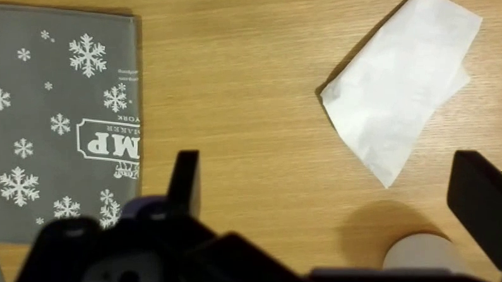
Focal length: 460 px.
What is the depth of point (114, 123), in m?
0.457
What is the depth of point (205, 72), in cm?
45.6
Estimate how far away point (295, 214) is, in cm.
50.9
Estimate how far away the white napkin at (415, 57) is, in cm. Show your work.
Actual size ~ 16.7 cm
Edge pixels: (349, 147), (456, 4)
Size in the image = sqrt((456 - 349)**2 + (147 - 4)**2) = 179 px
Depth = focal length * actual size / size in the image = 460 * 16.7 / 179 = 42.9 cm
